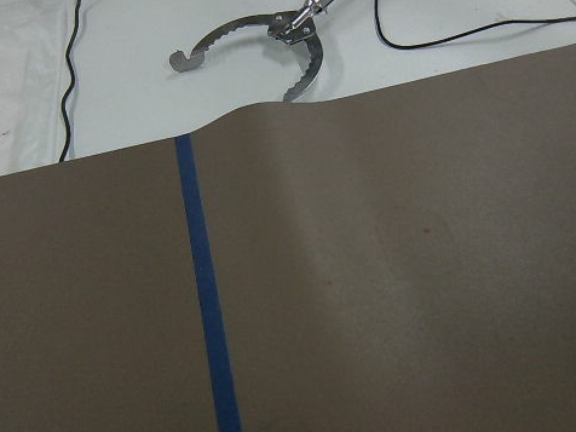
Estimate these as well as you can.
How far off is the point at [252, 327] from whoever took this picture?
Answer:
27.9 centimeters.
What's the depth of the point at [103, 138] in this frame?
Answer:
52.6 centimeters.
What distance separates the point at [68, 73] from the camera?
Answer:
58.9 centimeters.
How far is the point at [552, 122] from me, looking through this camera?
Answer:
33.9 centimeters.
What distance separates the point at [252, 327] from the point at [103, 138]?
Answer:
31.6 centimeters.
